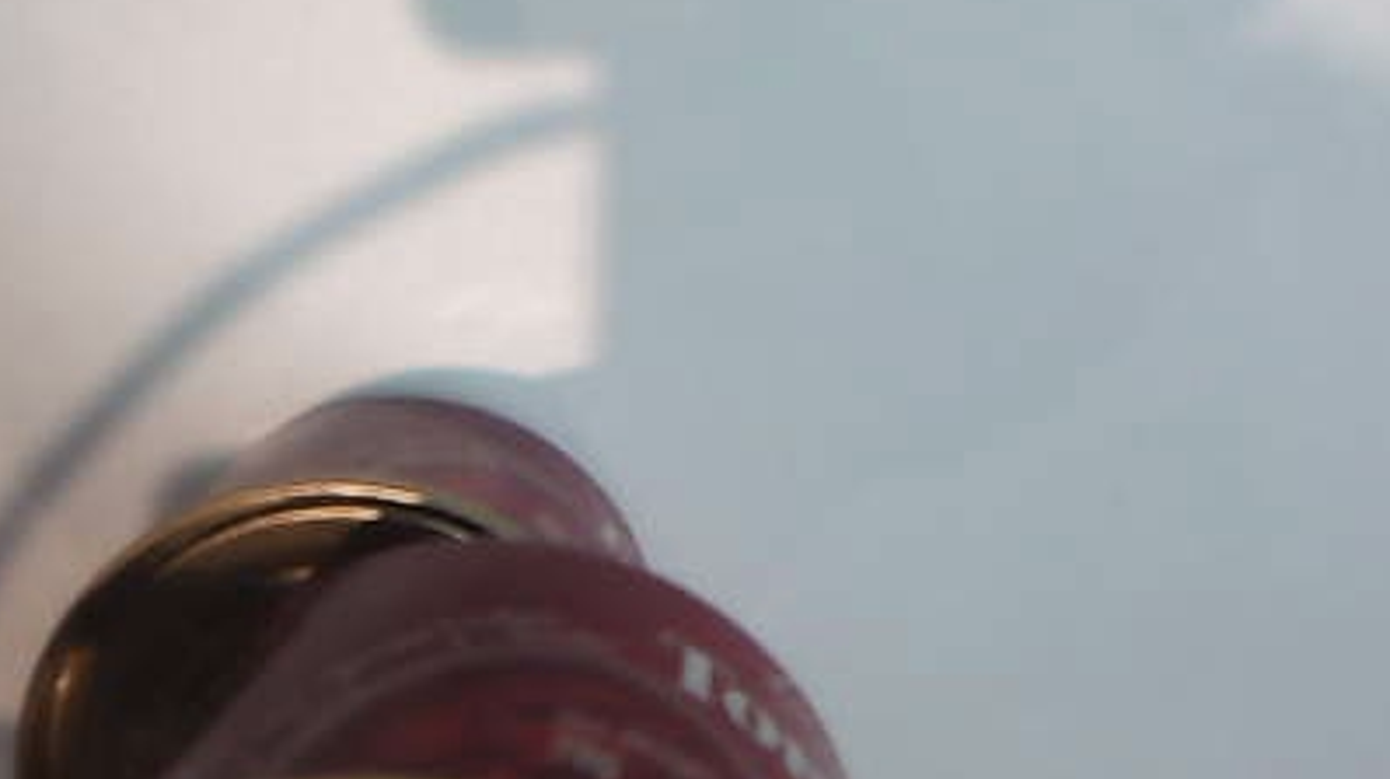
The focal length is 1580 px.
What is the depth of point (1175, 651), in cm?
16.8
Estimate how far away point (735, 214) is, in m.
0.160
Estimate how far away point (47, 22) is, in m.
0.159
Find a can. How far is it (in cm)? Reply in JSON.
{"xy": [368, 473], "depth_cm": 13.2}
